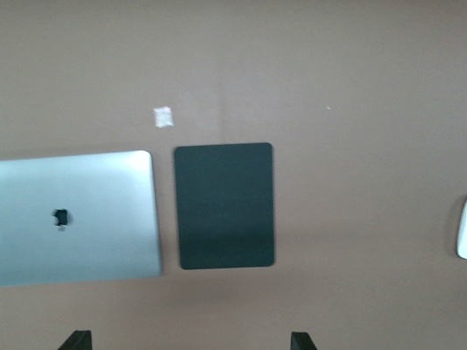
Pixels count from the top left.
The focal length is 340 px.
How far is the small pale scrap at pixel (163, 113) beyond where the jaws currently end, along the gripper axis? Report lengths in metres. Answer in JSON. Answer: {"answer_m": 0.395}
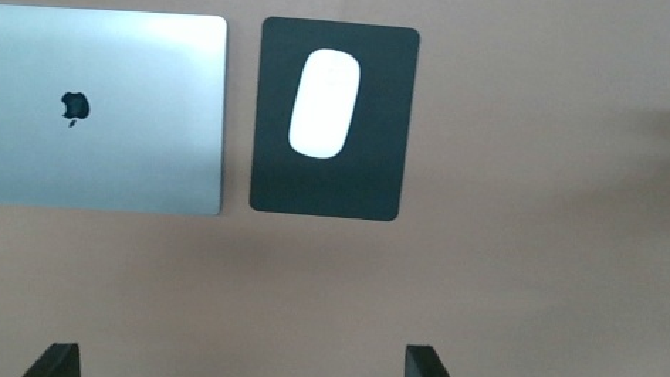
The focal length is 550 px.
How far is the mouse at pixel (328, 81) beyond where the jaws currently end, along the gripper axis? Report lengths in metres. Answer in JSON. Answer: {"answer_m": 0.423}
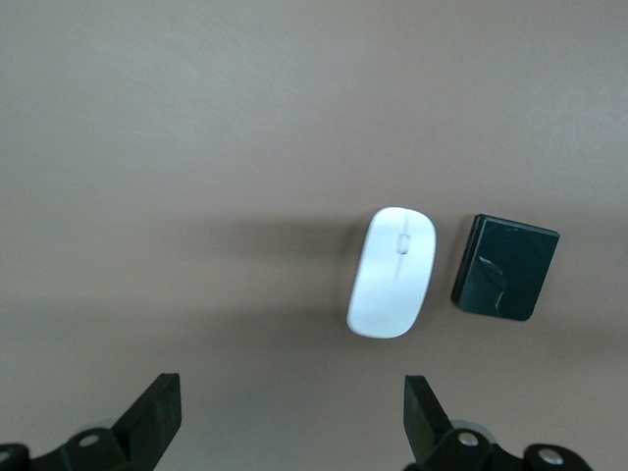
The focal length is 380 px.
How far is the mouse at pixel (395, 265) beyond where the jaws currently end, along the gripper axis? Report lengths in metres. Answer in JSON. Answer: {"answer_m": 0.156}
